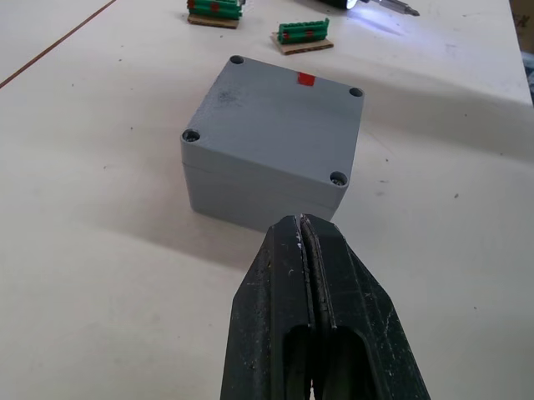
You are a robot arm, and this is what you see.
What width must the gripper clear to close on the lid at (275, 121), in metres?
approx. 0.074 metres
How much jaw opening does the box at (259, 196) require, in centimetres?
approx. 7.4 centimetres
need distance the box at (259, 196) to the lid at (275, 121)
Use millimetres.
approx. 37 millimetres
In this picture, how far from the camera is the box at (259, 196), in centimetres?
approx. 15.6 centimetres
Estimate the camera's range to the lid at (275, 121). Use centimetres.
approx. 15.7 centimetres
